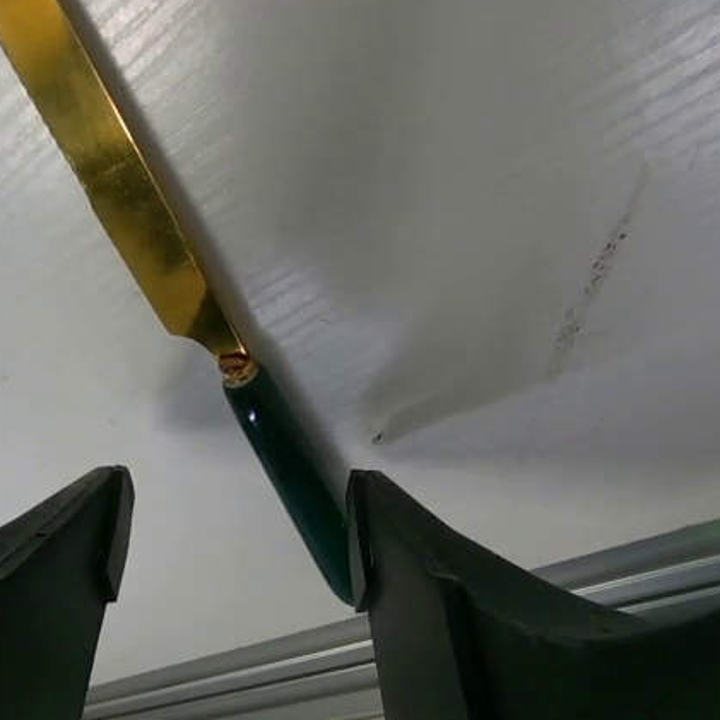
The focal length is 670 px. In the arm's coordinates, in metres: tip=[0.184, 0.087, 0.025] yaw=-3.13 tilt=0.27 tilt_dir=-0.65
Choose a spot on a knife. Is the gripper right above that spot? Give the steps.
Knife: pixel (45, 48)
Spot straight below the gripper: (247, 453)
Offset right in the image ≈ -0.033 m
Offset up in the image ≈ 0.083 m
Image right, in the arm's axes = (cos(yaw), sin(yaw)) = (cos(-3.13), sin(-3.13)) = (-1.000, -0.012)
Image up, in the arm's axes = (-sin(yaw), cos(yaw)) = (0.012, -1.000)
Move = offset right × image right + offset up × image up = -0.033 × (-1.000, -0.012) + 0.083 × (0.012, -1.000) = (0.034, -0.083) m
New position = tip + move = (0.184, 0.087) + (0.034, -0.083) = (0.218, 0.004) m
Distance to move = √(0.034² + (-0.083)²) = 0.090 m
Lined up (within 0.02 m)? 0.090 ≥ 0.02, so no
